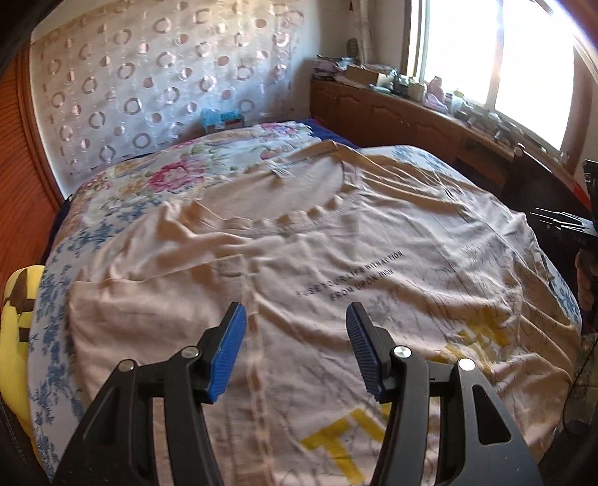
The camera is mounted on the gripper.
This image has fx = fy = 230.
For this image, is the camera closer to the surface at x=271, y=368 or not, when compared with the surface at x=170, y=260? (yes/no) yes
For this image, is the camera closer to the surface at x=181, y=148 or not, when compared with the surface at x=224, y=284? (yes/no) no
For this image, is the camera closer to the surface at x=197, y=99 or not, when compared with the surface at x=239, y=137? (yes/no) no
Camera distance of the surface at x=350, y=98? ~1.494 meters
In three-dimensional space, how far apart are the surface at x=197, y=99 and the surface at x=239, y=137? ~0.858 meters
